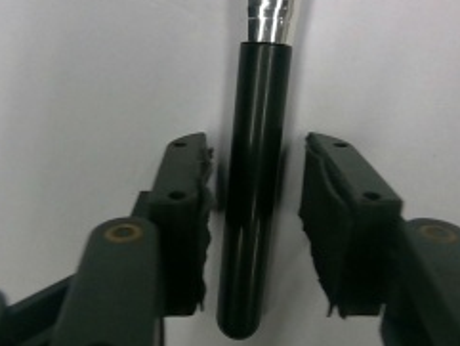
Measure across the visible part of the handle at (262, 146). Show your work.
Actual span ≈ 1.2 cm
Edge pixels: (231, 144), (284, 149)
Span in the image = sqrt((284 - 231)^2 + (149 - 144)^2) = 53 px
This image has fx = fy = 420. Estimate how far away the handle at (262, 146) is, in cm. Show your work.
Distance = focal length * actual span / span in the image = 420 * 1.2 / 53 = 9.5 cm
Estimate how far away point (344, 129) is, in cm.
10.8
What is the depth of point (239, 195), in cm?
9.7
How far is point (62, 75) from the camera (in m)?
0.108
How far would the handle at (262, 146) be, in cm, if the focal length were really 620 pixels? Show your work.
Distance = focal length * actual span / span in the image = 620 * 1.2 / 53 = 14.0 cm
